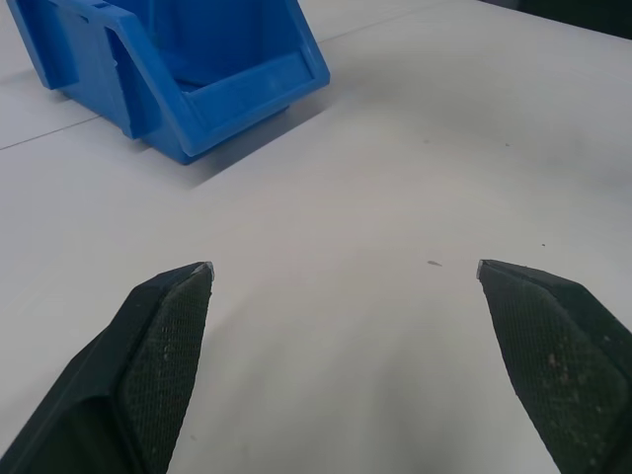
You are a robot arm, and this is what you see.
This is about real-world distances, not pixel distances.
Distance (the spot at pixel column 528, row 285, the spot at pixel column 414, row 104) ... 25.5 cm.
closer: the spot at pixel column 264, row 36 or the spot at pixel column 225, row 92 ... The spot at pixel column 225, row 92.
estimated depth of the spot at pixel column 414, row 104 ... 30.6 cm.
